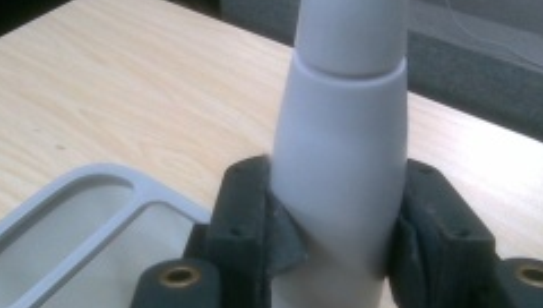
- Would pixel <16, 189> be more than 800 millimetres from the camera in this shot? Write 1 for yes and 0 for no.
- 0
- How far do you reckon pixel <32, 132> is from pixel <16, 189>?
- Approx. 59 millimetres
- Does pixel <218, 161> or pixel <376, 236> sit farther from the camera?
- Pixel <218, 161>
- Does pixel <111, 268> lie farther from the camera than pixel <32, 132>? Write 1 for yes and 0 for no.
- 0
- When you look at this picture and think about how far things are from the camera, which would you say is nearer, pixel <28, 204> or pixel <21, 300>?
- Pixel <21, 300>
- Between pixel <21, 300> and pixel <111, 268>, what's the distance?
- Approx. 38 millimetres
